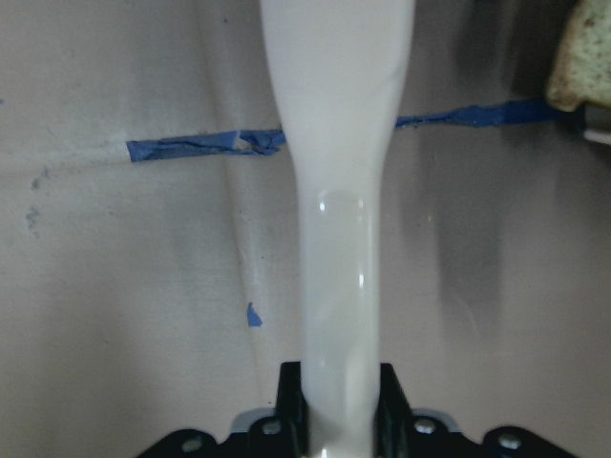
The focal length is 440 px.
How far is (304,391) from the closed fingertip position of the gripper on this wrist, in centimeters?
2.6

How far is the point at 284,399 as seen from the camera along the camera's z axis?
5.13 inches

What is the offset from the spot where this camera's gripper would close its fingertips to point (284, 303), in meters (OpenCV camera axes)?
(-0.025, -0.019, 0.075)

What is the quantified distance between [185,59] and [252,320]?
0.444 feet

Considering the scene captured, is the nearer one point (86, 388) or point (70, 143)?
point (70, 143)

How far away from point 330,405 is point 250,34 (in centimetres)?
15.5

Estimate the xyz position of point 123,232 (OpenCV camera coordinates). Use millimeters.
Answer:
(-98, 1, 235)

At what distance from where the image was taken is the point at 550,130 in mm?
190

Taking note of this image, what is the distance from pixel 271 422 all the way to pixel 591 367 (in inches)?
7.41

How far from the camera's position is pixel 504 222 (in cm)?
20.5

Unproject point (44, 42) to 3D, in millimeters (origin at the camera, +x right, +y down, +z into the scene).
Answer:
(-125, -89, 209)

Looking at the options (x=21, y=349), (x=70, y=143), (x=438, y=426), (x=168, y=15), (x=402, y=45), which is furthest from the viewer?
(x=21, y=349)

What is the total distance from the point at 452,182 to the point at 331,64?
9.7 cm

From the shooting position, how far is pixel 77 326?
0.260 metres

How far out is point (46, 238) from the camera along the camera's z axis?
0.243 meters

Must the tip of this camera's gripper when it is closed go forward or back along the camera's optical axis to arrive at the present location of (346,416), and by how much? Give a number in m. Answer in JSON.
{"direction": "back", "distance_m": 0.025}

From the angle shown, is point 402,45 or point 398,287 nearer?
point 402,45

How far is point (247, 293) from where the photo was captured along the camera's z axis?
236mm

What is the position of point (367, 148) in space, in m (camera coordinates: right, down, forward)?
(0.018, -0.026, 0.137)

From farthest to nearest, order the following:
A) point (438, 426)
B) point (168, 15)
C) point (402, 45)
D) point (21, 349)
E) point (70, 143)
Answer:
point (21, 349) > point (70, 143) > point (168, 15) > point (402, 45) > point (438, 426)

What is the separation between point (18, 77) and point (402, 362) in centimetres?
24.2

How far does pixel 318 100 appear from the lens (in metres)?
0.136

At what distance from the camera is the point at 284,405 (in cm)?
12.7

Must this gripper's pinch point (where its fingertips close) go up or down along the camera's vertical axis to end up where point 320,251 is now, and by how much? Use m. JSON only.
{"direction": "up", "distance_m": 0.051}

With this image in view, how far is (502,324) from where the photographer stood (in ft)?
0.728

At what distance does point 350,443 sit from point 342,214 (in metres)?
0.070

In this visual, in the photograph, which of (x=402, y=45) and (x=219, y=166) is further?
(x=219, y=166)
